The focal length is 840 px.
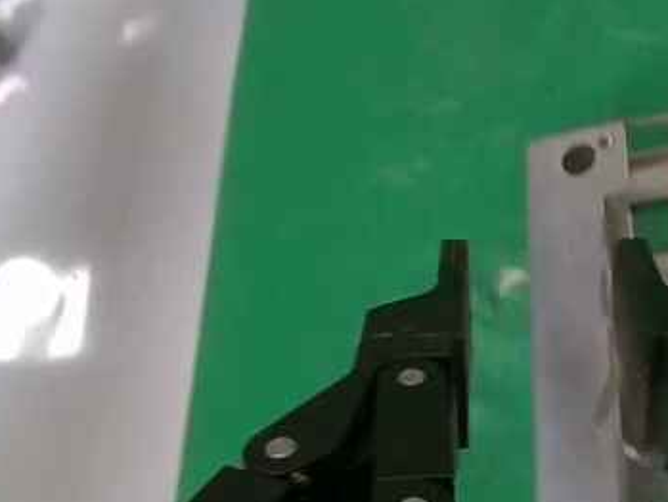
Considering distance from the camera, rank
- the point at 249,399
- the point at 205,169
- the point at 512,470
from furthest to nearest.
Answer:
the point at 205,169
the point at 249,399
the point at 512,470

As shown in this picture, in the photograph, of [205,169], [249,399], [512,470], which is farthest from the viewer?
[205,169]

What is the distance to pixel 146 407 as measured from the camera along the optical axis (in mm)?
440

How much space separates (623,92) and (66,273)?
14.99 inches

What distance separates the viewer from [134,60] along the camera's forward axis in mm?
550

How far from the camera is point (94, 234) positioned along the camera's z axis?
1.681ft

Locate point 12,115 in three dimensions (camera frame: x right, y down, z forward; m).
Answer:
(-0.211, -0.091, 0.607)

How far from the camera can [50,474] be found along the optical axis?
462mm

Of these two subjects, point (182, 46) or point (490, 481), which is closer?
point (490, 481)

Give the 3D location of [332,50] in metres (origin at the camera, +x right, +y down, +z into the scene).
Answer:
(0.001, -0.066, 0.279)

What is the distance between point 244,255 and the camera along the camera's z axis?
270 millimetres

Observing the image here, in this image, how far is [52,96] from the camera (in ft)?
1.930

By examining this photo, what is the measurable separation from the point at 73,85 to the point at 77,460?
0.251 metres

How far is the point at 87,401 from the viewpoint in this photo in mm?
466

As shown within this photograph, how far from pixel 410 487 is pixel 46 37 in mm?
586

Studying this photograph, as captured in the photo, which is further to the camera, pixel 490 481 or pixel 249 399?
pixel 249 399

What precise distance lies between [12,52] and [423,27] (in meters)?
0.457

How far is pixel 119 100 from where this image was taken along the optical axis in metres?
0.545

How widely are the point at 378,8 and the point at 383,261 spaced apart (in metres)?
0.090

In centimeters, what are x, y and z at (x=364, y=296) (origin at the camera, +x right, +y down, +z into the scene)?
(1.0, 1.3, 23.9)

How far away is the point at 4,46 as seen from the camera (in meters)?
0.638

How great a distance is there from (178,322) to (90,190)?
4.95 inches

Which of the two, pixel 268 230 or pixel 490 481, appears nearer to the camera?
pixel 490 481
